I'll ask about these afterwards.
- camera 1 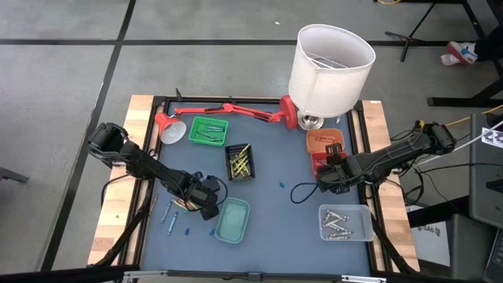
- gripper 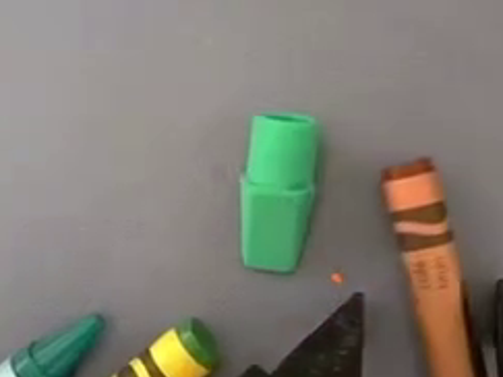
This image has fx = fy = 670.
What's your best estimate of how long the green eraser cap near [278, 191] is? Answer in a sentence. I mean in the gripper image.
I'd put the green eraser cap near [278, 191] at 0.023 meters.

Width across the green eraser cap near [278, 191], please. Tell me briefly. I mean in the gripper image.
Best guess: 0.010 meters.

